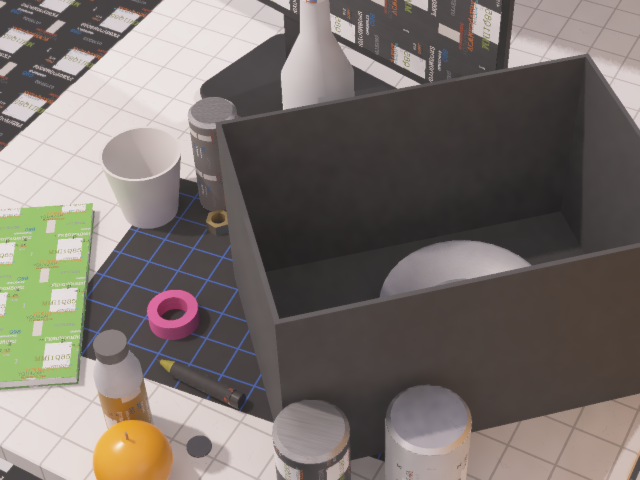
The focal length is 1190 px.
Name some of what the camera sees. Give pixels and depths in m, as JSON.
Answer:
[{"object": "can", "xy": [427, 435], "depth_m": 1.010}, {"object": "coin", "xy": [199, 446], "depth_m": 1.139}]

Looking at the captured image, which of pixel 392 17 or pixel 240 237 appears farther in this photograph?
pixel 392 17

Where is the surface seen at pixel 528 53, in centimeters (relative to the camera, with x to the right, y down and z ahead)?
(27.2, -24.3, 155.0)

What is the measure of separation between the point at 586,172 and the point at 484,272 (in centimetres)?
14.9

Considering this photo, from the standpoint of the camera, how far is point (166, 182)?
1.297 meters

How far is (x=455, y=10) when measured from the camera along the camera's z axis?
121.5 cm

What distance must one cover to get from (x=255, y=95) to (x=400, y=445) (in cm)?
61.8

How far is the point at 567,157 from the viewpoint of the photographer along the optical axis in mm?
1282

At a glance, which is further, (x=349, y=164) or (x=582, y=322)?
(x=349, y=164)

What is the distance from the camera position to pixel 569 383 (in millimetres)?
1124

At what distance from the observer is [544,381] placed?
111.1 centimetres

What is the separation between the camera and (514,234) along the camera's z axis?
1.319m

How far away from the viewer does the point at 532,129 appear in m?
1.239

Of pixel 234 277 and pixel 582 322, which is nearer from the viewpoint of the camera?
pixel 582 322

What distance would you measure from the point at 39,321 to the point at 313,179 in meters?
0.323

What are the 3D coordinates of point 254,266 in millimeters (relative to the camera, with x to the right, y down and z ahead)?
(-57, 23, 1032)

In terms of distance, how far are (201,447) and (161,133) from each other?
379mm

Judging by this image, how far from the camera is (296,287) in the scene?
4.181ft
